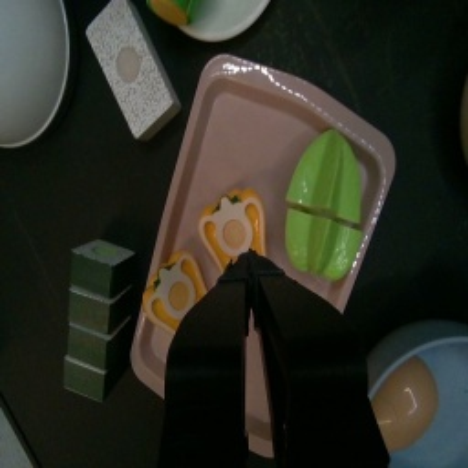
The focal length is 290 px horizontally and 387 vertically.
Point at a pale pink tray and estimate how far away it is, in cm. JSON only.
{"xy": [251, 125], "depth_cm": 22.5}
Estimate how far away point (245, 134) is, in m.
0.226
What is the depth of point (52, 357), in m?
0.281
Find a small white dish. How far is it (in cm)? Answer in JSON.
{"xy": [212, 21], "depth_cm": 21.4}
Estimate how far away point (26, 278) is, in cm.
27.6
